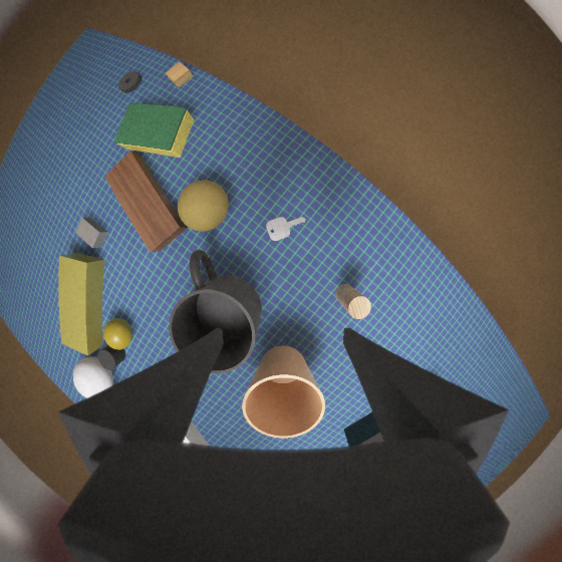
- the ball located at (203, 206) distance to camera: 9.5 in
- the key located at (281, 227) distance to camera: 11.7 in
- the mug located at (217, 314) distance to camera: 12.4 in
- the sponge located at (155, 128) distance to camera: 9.6 in
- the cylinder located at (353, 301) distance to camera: 9.8 in
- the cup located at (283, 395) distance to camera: 12.1 in
